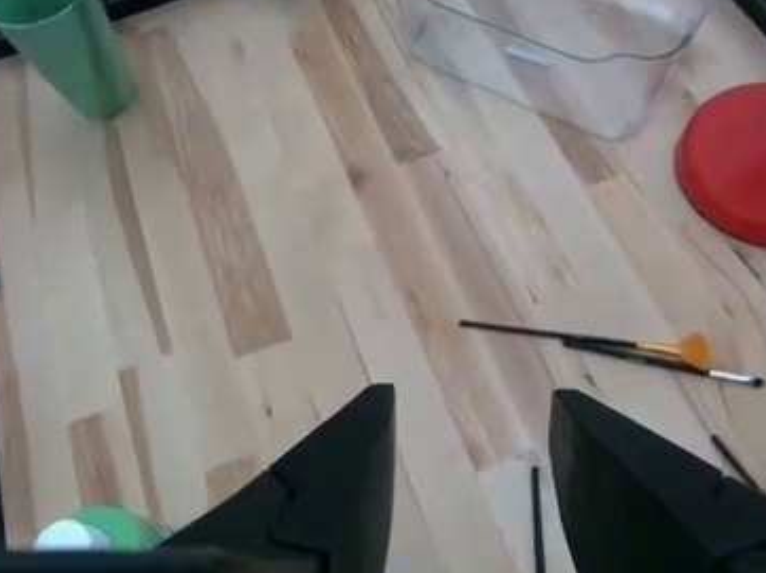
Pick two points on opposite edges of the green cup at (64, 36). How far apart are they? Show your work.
Actual size ≈ 7.7 cm
Edges: (33, 67), (101, 2)
Apparent size = sqrt((101 - 33)^2 + (67 - 2)^2) = 94 px
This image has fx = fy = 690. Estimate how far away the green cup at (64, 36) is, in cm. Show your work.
Distance = focal length * actual size / apparent size = 690 * 7.7 / 94 = 56.5 cm
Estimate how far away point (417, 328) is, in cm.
52.2
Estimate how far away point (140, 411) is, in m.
0.51
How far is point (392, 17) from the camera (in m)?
0.67
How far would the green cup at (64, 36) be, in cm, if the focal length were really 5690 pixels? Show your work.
Distance = focal length * actual size / apparent size = 5690 * 7.7 / 94 = 466.1 cm
